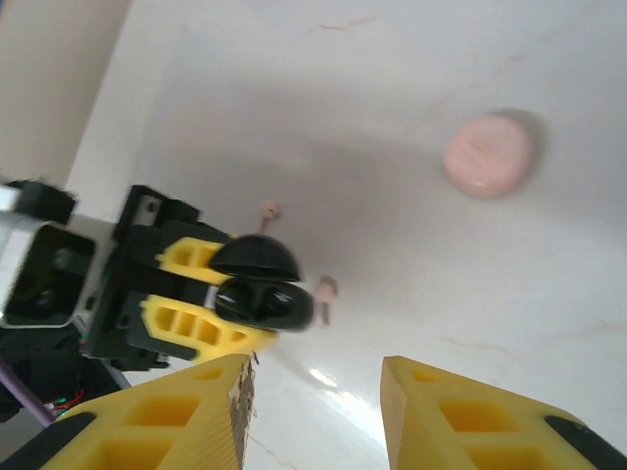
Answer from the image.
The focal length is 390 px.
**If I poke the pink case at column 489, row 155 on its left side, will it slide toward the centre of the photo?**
No

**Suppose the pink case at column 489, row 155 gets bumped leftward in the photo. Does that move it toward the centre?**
Yes

